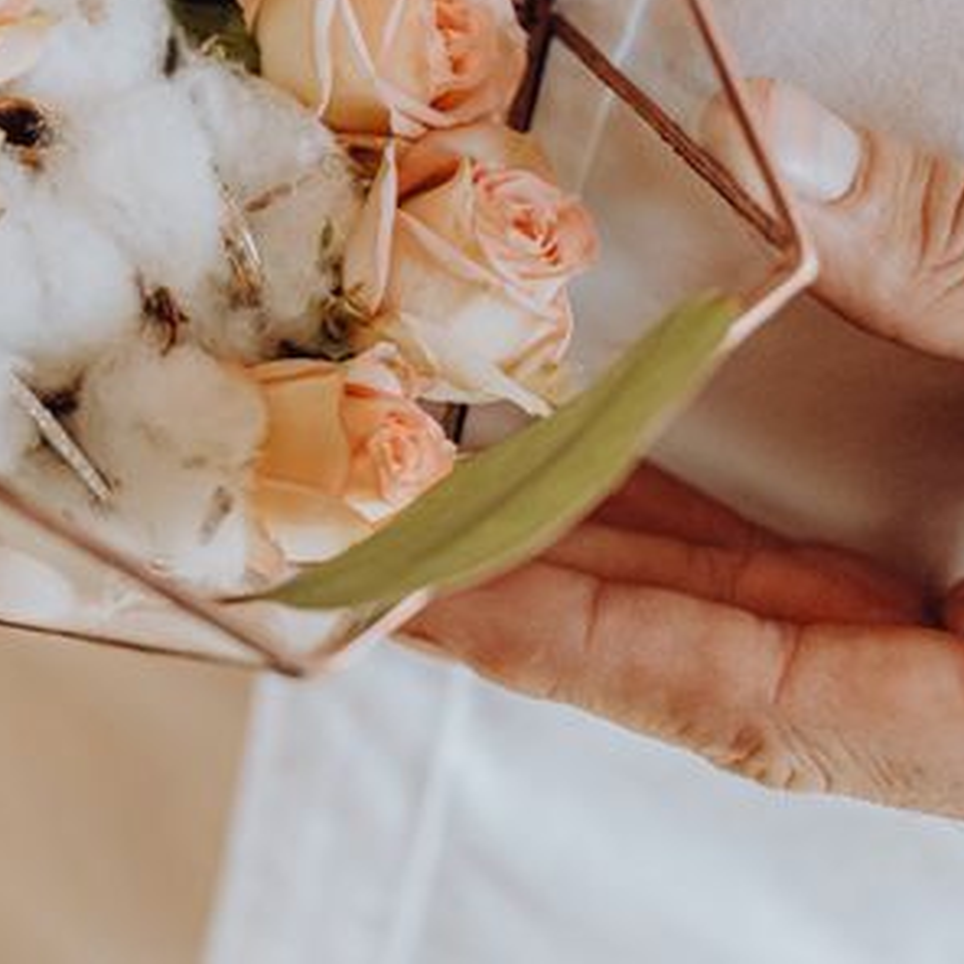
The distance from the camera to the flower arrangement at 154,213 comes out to three hundred seventy-five millimetres.
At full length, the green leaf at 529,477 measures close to sixty-three millimetres.
